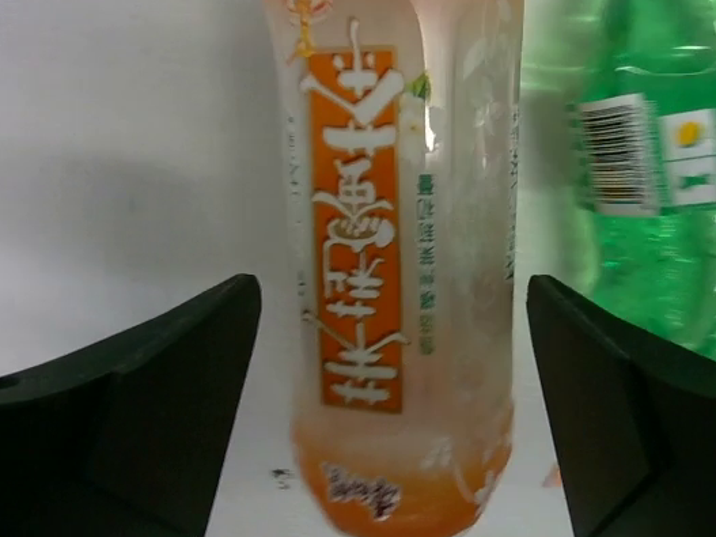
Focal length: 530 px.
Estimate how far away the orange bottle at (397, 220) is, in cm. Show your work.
True span ≈ 5.3 cm
Endpoints: (291, 220), (514, 220)
Span in pixels = 514 − 291 = 223 px
Depth = focal length × true span ÷ span in pixels = 530 × 5.3 ÷ 223 = 12.6 cm
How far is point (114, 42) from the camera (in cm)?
15.3
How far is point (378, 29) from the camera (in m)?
0.110
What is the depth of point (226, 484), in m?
0.190
